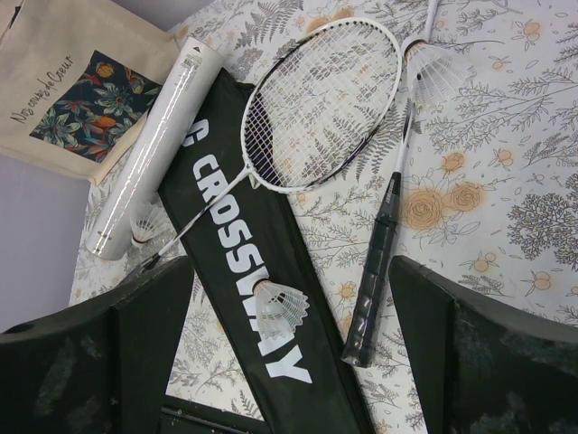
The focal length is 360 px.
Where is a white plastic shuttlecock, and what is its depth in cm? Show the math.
Position in the image: (438, 71)
Endpoints: (407, 75), (470, 71)
Span in pixels = sqrt((470 - 407)**2 + (75 - 71)**2) = 63 px
Physical span ~ 6.3 cm
Depth = focal length * physical span / span in pixels = 360 * 6.3 / 63 = 36.0 cm
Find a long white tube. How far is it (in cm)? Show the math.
Position in the image: (195, 70)
Endpoints: (102, 257), (207, 46)
Span in pixels = sqrt((207 - 102)**2 + (257 - 46)**2) = 236 px
Physical span ~ 38.4 cm
Depth = focal length * physical span / span in pixels = 360 * 38.4 / 236 = 58.6 cm
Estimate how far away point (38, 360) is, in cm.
6.1
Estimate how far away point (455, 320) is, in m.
0.091
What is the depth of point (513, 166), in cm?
32.3
